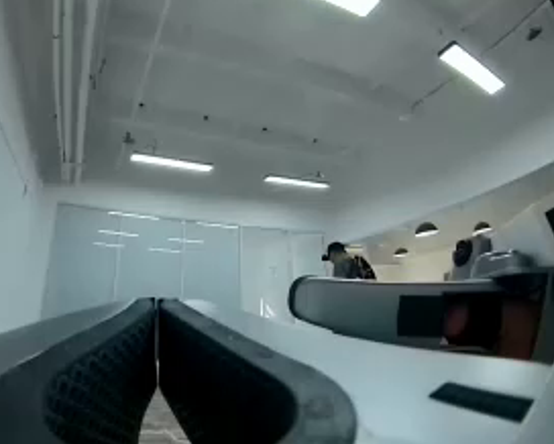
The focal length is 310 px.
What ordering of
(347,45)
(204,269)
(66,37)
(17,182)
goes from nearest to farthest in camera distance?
1. (66,37)
2. (17,182)
3. (347,45)
4. (204,269)

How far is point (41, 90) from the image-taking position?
2349mm

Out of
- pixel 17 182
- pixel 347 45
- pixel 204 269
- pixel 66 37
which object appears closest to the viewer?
pixel 66 37

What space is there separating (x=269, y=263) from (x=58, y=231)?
3291 mm

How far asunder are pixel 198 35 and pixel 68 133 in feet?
5.788

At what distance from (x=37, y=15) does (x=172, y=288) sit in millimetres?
3811

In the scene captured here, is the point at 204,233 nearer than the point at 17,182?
No

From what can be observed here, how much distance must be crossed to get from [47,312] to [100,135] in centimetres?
266.6

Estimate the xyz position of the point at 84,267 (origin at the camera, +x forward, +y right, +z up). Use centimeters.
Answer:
(365.0, -250.6, -73.4)

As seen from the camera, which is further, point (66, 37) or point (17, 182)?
point (17, 182)

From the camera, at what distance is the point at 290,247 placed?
5.463 meters

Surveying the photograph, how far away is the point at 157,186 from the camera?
4.466m

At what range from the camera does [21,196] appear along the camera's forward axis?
2280 mm

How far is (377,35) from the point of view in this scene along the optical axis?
314.3cm

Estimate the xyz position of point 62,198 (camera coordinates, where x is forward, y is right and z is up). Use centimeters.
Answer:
(360.5, -295.4, 22.7)

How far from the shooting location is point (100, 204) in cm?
392.8

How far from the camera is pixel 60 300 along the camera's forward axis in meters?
3.393

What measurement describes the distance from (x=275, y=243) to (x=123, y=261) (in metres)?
2.488

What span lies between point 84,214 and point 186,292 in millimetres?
1858

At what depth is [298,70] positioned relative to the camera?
3417 millimetres

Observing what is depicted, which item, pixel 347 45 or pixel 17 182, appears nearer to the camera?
pixel 17 182

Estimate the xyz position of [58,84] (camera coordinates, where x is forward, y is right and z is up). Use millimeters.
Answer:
(1854, -1697, 1085)

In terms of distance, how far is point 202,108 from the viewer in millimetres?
3845
